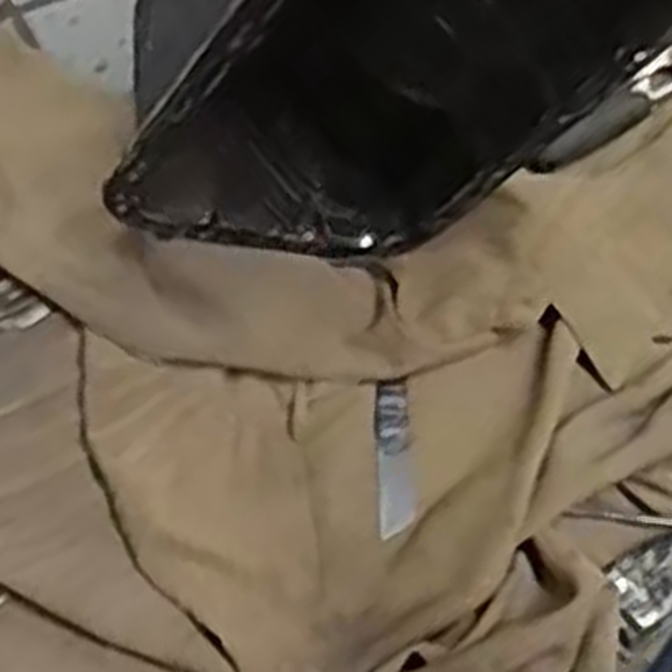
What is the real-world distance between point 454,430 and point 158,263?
196 millimetres

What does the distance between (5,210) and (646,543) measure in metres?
0.433

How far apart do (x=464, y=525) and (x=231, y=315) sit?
6.99 inches

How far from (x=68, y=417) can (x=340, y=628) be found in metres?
0.192

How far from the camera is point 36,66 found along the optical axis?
0.816 metres

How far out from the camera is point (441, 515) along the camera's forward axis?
681mm

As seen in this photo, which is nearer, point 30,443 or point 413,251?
point 30,443

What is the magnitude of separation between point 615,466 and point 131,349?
0.918 ft

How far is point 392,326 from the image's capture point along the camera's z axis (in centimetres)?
71.5

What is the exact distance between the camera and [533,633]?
62.2 cm

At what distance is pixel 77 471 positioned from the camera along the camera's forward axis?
679 millimetres

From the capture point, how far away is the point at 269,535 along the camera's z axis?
67.1cm

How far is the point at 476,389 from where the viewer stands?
2.379 ft

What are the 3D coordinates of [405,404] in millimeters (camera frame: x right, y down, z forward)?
(41, 39, 721)

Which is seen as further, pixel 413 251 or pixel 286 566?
pixel 413 251

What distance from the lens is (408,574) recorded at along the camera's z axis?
0.666m

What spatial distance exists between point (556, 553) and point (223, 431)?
7.64 inches

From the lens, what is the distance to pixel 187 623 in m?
0.635

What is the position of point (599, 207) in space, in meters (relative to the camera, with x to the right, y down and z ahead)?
(0.164, -0.080, 0.762)

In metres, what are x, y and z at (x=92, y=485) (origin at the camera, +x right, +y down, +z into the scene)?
(-0.132, 0.081, 0.675)
